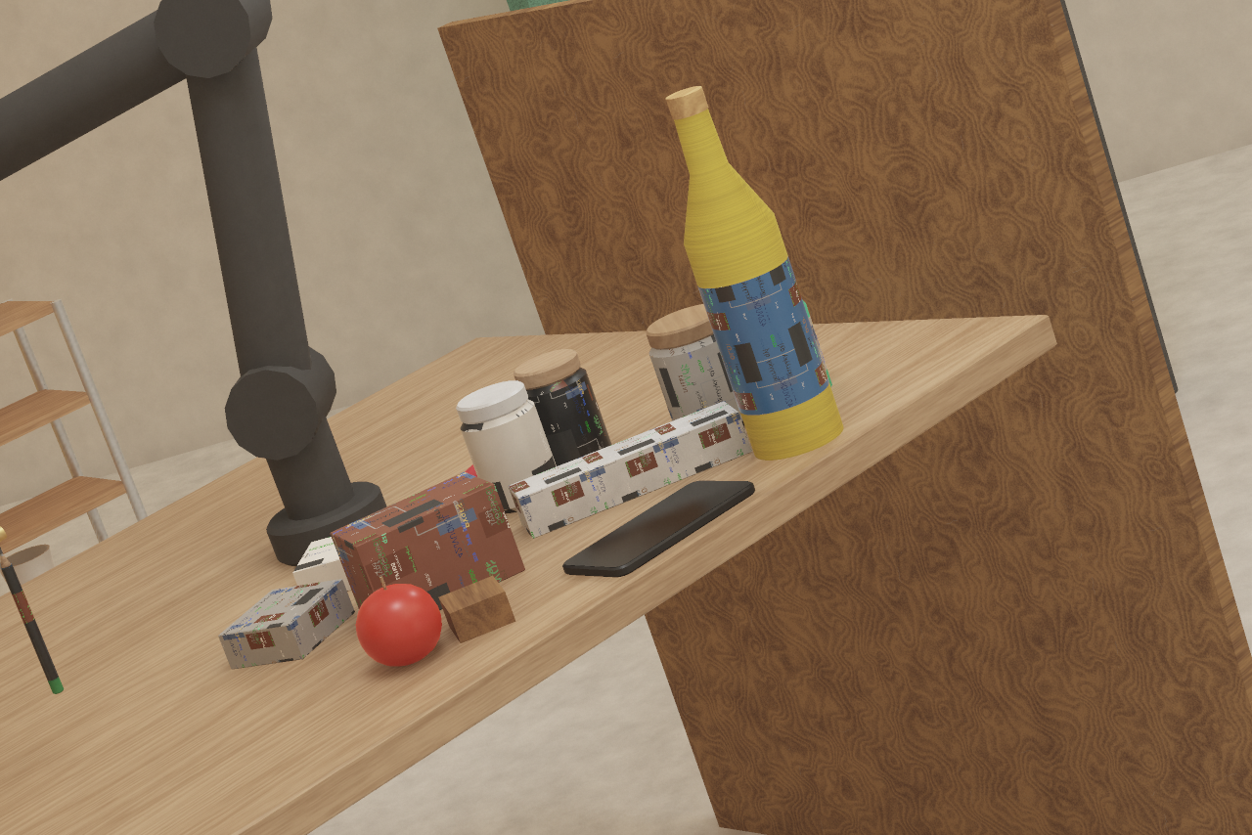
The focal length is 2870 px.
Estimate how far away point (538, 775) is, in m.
3.618
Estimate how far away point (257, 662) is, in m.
2.239
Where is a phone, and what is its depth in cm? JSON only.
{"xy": [658, 528], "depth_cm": 221.0}
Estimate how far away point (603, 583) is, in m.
2.156
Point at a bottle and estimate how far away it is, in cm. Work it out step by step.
Location: (751, 297)
Edge pixels: (682, 90), (803, 453)
Span in the image = √((803 - 682)² + (453 - 90)²) = 383 px
Actual span ≈ 30.6 cm
Distance = focal length · actual span / span in the image = 2870 · 30.6 / 383 = 229.3 cm
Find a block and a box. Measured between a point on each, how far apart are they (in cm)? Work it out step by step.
Block: pixel (476, 609), depth ≈ 213.1 cm
Box: pixel (630, 468), depth ≈ 232.4 cm
Difference in the image plane ≈ 15.3 cm
Depth difference = 232.4 - 213.1 = 19.3 cm
Distance = √(difference in the image plane² + depth difference²) = √(15.3² + 19.3²) = 24.6 cm
